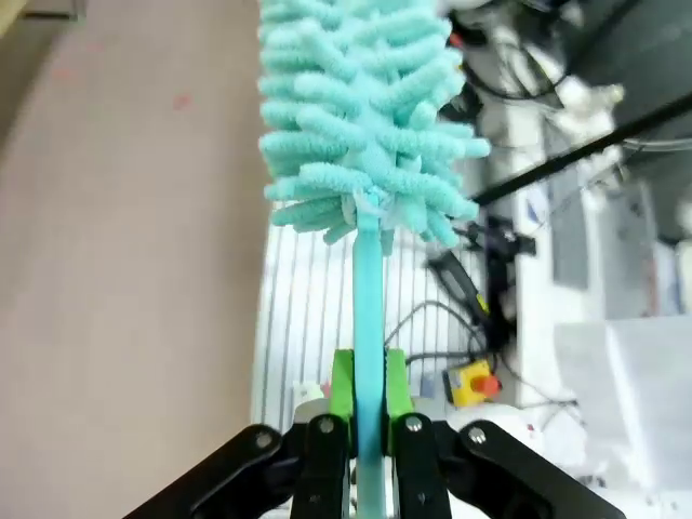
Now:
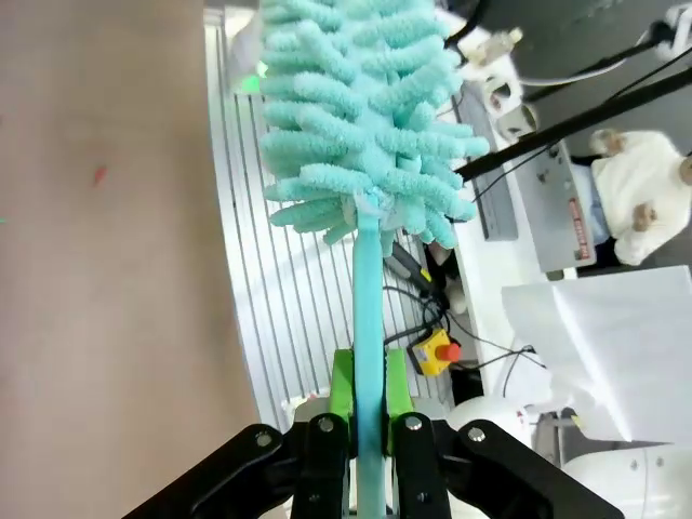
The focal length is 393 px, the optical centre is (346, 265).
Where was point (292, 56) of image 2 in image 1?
moved
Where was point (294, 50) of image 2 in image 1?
moved
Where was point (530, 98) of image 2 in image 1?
[629, 162]
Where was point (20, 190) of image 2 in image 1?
[109, 95]
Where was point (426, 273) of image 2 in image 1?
[484, 302]
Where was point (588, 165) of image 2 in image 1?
[675, 248]
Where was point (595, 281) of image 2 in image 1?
[652, 323]
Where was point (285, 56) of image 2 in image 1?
moved
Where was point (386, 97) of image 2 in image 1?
moved
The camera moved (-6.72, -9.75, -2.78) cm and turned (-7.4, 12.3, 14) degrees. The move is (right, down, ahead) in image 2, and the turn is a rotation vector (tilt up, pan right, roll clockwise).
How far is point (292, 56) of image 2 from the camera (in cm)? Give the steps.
Same point in image 1: it moved, so can't triangulate
Estimated depth ≈ 10.8 cm
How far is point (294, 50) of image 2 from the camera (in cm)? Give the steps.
Same point in image 1: it moved, so can't triangulate
Estimated depth ≈ 10.8 cm
